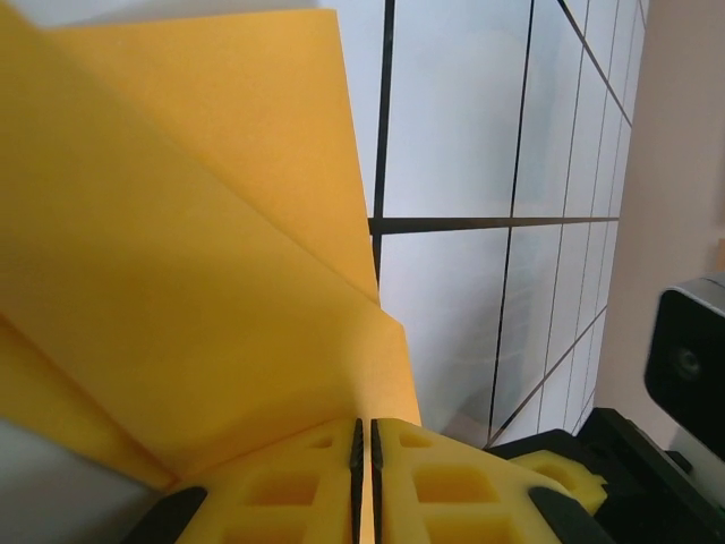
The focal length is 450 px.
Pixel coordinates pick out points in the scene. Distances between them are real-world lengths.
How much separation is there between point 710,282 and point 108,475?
0.146m

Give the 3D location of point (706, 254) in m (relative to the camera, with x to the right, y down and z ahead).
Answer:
(0.404, -0.024, 0.518)

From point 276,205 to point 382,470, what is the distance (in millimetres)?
47

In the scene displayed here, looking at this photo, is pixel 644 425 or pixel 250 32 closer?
pixel 250 32

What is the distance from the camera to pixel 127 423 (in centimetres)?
6.1

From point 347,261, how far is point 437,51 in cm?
6.4

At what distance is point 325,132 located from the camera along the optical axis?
0.084 meters

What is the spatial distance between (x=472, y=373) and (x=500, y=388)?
4.1 cm

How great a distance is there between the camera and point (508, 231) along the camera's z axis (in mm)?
184

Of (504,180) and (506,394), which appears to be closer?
(504,180)

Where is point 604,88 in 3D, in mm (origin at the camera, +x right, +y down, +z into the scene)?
(177, -134, 321)

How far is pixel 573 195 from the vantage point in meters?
0.282

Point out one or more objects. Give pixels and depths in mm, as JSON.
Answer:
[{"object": "paper sheet", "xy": [204, 261], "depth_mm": 66}]

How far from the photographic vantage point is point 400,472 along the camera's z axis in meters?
0.068

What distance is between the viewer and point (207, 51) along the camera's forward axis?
0.063 meters

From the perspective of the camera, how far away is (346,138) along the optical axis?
0.089 metres

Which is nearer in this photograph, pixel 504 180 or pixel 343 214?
pixel 343 214

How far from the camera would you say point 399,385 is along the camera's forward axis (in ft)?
0.375
